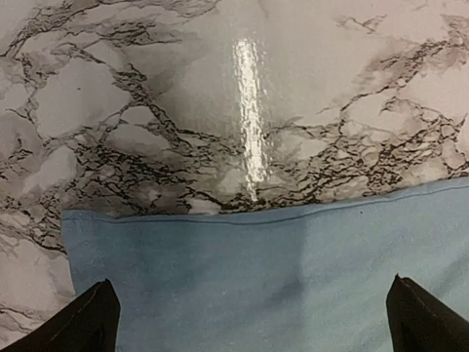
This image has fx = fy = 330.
Does the extended centerline of the gripper come within 3.8 cm of the royal blue pleated cloth garment at (288, 283)?
Options: No | Yes
No
Please report the distance between the lens and the royal blue pleated cloth garment at (288, 283).
Options: 8.2 cm | 17.8 cm
17.8 cm
